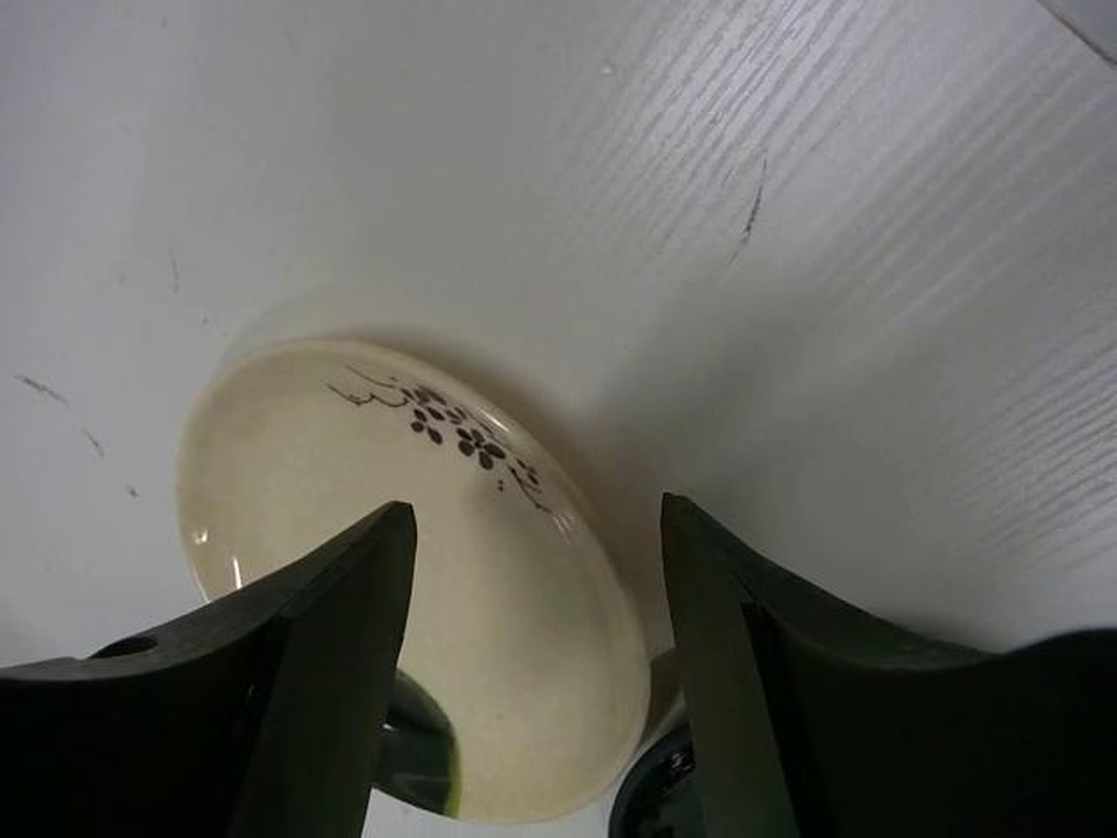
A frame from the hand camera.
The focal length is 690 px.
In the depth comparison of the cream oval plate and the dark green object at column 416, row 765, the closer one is the cream oval plate.
